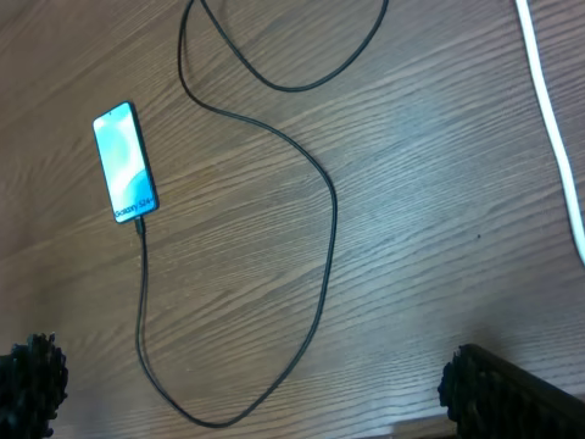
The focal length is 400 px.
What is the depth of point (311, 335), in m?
0.446
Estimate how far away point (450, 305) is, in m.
0.388
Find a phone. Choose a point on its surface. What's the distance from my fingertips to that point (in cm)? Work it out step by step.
Where the fingertips would meet: pixel (262, 363), depth ~ 9.5 cm
Phone: pixel (116, 126), depth ~ 55.3 cm
Forward = object depth - fingertip depth = 55.3 - 9.5 = 45.8 cm
Right of the fingertips ~ -20.6 cm
Down from the fingertips ~ -16.3 cm
Straight-line distance = sqrt(forward**2 + right**2 + down**2) = sqrt(45.8**2 + (-20.6)**2 + (-16.3)**2) = 52.8 cm
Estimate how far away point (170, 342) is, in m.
0.526
